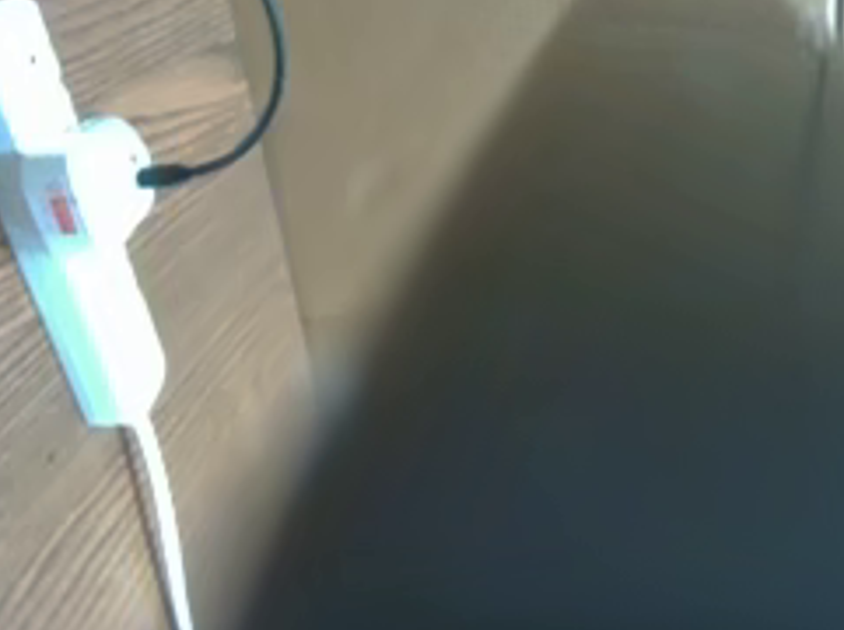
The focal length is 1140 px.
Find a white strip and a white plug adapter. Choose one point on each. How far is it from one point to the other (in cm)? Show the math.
White strip: at (138, 428), depth ≈ 62.5 cm
White plug adapter: at (61, 162), depth ≈ 49.1 cm
Offset in the image plane ≈ 11.0 cm
Depth offset = 62.5 − 49.1 = 13.4 cm
Straight-line distance = √(offset in the image plane² + depth offset²) = √(11.0² + 13.4²) = 17.3 cm
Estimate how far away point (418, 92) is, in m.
0.837
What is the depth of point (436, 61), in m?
0.825
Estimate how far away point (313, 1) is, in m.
0.806
